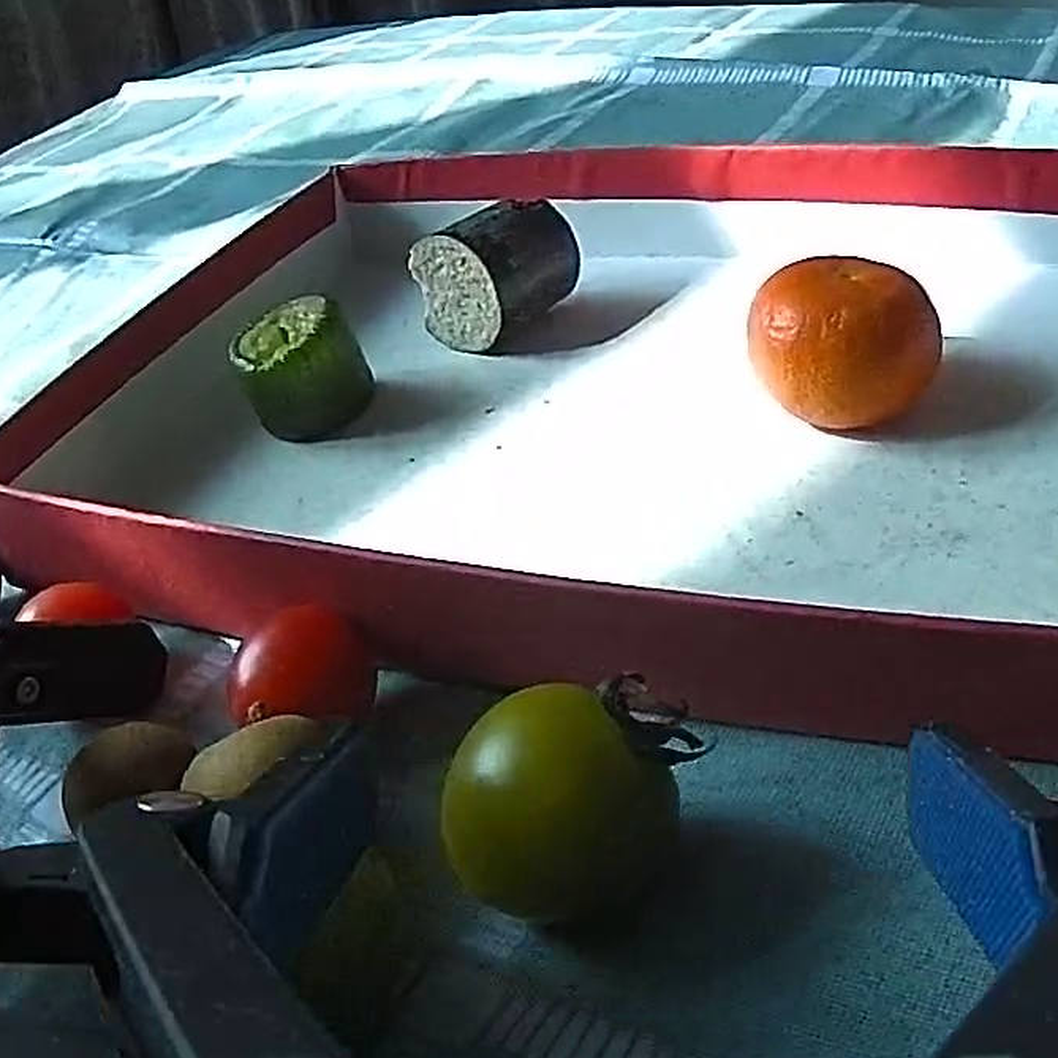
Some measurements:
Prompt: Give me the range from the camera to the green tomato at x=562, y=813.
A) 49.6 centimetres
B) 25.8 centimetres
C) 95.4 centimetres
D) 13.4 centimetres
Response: D) 13.4 centimetres

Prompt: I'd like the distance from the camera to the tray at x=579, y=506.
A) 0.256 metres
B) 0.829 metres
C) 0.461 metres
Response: A) 0.256 metres

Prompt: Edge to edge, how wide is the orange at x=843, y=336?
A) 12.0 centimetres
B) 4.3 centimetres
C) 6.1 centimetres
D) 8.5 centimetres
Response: B) 4.3 centimetres

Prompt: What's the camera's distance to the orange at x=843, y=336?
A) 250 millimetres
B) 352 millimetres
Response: A) 250 millimetres

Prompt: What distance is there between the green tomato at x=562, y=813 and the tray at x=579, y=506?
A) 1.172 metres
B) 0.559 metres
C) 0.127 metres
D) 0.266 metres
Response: C) 0.127 metres

